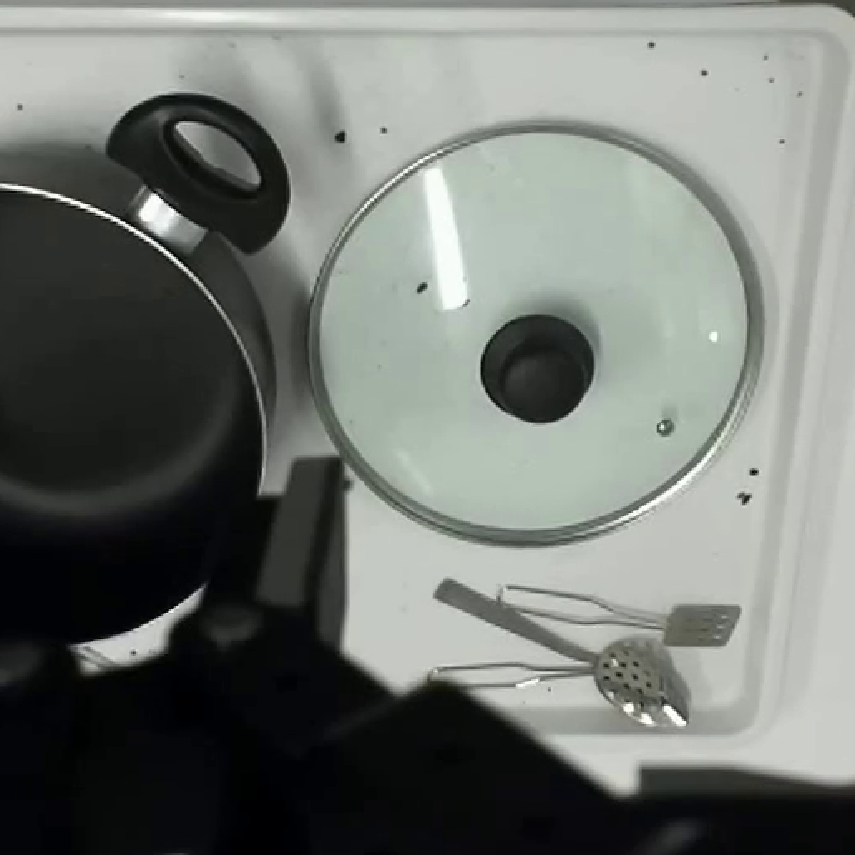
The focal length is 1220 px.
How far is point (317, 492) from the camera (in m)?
0.145
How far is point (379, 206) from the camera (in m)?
0.648
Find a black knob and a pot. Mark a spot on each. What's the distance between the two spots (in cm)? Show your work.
Black knob: at (535, 359), depth ≈ 63.6 cm
Pot: at (4, 342), depth ≈ 68.1 cm
Gap across the image ≈ 29.4 cm
Depth gap = 68.1 - 63.6 = 4.5 cm
Total distance = √(gap across the image² + depth gap²) = √(29.4² + 4.5²) = 29.7 cm
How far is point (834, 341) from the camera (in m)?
0.673
